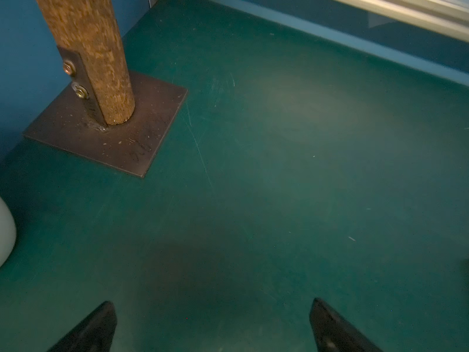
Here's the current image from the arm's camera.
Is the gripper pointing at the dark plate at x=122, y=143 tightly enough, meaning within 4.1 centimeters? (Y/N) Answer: N.
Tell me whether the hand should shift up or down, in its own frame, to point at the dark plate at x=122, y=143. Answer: Up.
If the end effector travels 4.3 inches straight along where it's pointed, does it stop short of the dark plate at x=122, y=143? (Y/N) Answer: Y.
